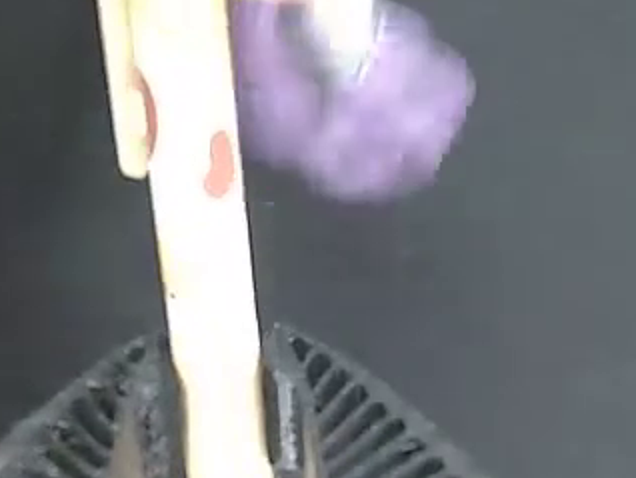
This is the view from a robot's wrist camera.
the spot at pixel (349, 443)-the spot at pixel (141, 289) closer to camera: The spot at pixel (349, 443)
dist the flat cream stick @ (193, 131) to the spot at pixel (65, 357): 12.3 cm
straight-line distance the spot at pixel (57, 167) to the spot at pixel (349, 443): 14.3 cm
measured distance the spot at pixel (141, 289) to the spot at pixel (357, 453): 13.7 cm
